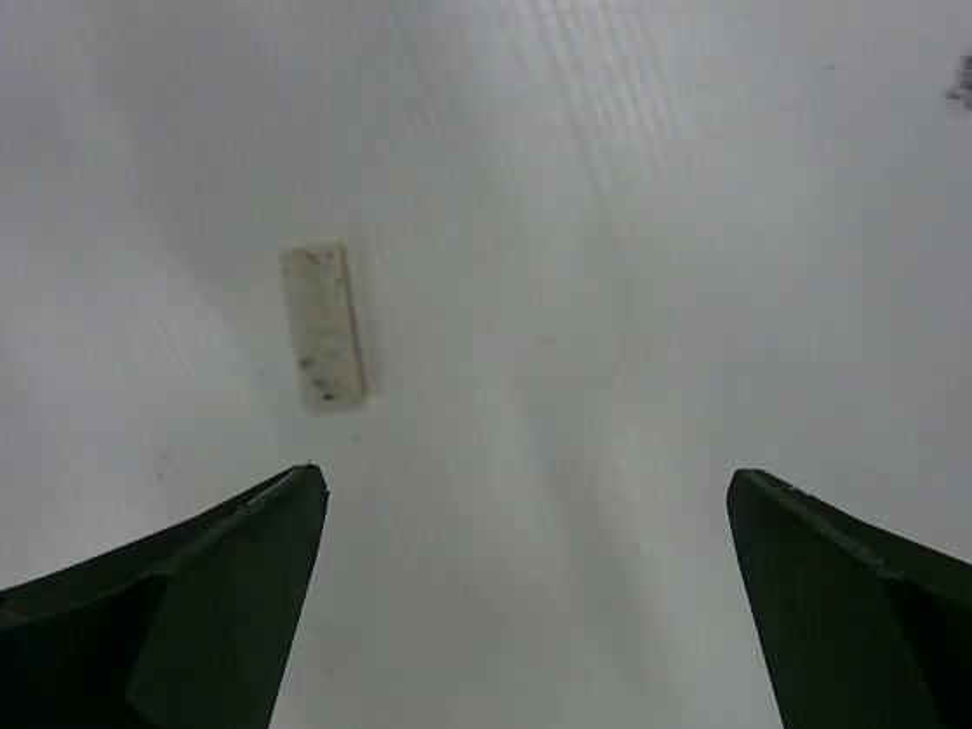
With the gripper opened to 1 cm, will the block at pixel (326, 322) fit between the fingers? no
please estimate depth for the block at pixel (326, 322)
A rough figure will do. 23 cm
What's the span of the block at pixel (326, 322) along its longest direction? A rough figure will do. 5 cm
